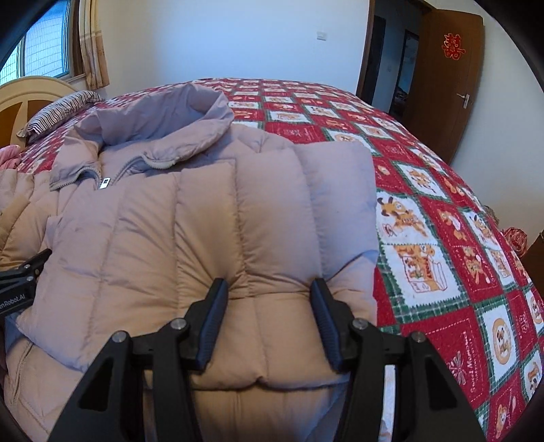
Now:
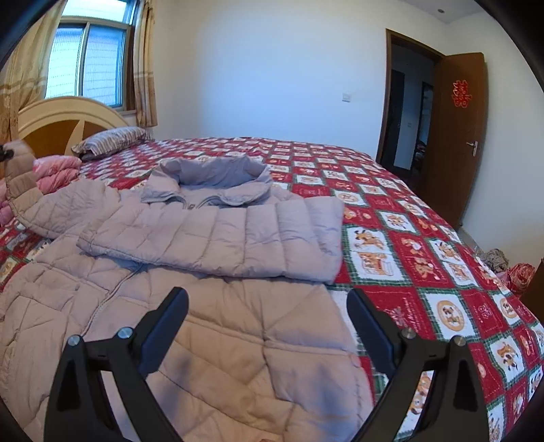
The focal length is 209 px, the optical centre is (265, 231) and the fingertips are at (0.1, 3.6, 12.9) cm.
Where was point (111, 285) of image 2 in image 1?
out of view
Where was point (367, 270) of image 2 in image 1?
[414, 284]
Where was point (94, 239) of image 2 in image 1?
out of view
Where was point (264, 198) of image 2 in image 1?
[221, 145]
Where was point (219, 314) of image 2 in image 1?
out of view
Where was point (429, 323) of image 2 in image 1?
[485, 366]
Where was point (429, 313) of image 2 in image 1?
[486, 349]
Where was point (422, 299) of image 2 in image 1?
[480, 326]
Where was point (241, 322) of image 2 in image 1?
out of view
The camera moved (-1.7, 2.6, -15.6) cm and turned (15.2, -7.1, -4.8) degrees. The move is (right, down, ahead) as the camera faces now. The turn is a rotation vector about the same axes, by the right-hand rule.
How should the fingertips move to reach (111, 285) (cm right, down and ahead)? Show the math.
In image 1: out of view, so can't triangulate
Depth: about 18.9 cm
Right of the camera: about -18.0 cm
Down from the camera: about 6.3 cm
From the fingertips = (right, down, depth) - fingertips = (-18.0, 6.3, 18.9) - (0.1, 3.6, 12.9) = (-18.1, 2.7, 6.0) cm
Between the fingers? no
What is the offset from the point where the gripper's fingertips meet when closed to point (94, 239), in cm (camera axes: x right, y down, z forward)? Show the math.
In image 1: out of view, so can't triangulate
Depth: about 22.2 cm
Right of the camera: about -24.3 cm
Down from the camera: about 1.1 cm
From the fingertips = (right, down, depth) - fingertips = (-24.3, 1.1, 22.2) - (0.1, 3.6, 12.9) = (-24.4, -2.5, 9.3) cm
Between the fingers? no
